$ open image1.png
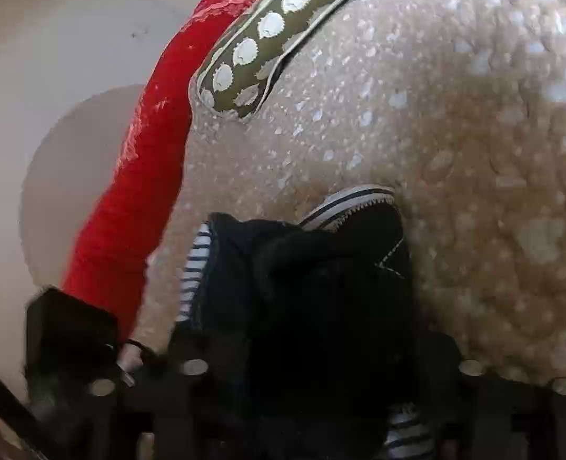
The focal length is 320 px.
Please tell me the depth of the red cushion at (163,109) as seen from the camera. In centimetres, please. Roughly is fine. 65cm
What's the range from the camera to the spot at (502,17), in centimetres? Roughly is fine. 12cm
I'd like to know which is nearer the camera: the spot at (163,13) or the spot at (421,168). The spot at (421,168)
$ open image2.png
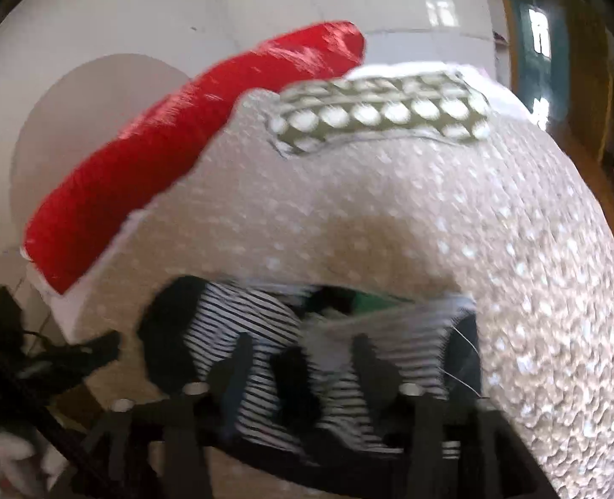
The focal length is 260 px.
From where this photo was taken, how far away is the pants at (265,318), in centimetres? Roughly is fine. 22cm
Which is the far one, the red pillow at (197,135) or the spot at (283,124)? The red pillow at (197,135)
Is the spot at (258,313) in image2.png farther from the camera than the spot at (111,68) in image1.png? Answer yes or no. No
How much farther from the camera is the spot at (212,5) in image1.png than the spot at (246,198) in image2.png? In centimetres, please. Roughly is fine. 36cm
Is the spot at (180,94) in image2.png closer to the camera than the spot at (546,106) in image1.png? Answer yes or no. No
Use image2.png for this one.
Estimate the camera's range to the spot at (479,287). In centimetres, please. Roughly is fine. 20cm
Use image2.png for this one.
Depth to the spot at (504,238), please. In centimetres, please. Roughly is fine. 22cm
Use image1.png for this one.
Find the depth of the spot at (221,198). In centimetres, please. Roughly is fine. 40cm
